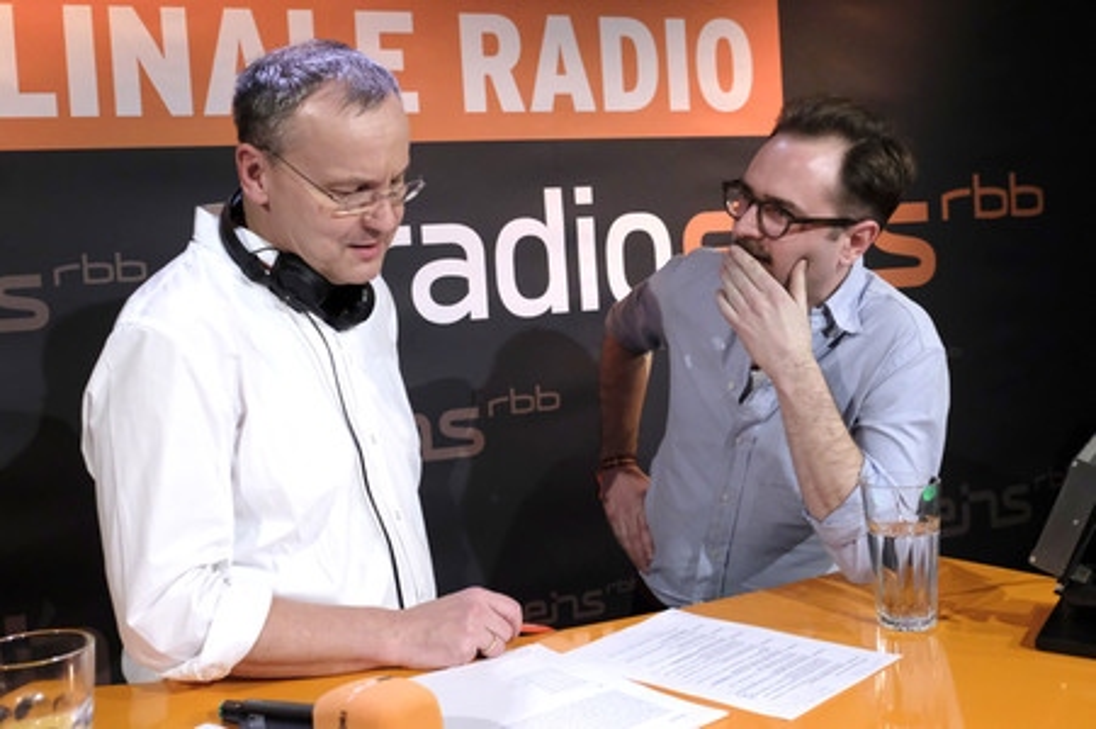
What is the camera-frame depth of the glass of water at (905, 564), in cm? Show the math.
Edges: (900, 485), (906, 631)
Real size parallel to the image plane ≈ 16.1 cm
Apparent size = √((906 - 900)² + (631 - 485)²) = 146 px
Focal length ≈ 880 px
Depth = focal length × real size / apparent size = 880 × 16.1 / 146 = 97.0 cm
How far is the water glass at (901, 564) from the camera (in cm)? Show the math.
Edges: (900, 486), (909, 631)
Real size parallel to the image plane ≈ 16.1 cm
Apparent size = √((909 - 900)² + (631 - 486)²) = 145 px
Depth = focal length × real size / apparent size = 880 × 16.1 / 145 = 97.7 cm
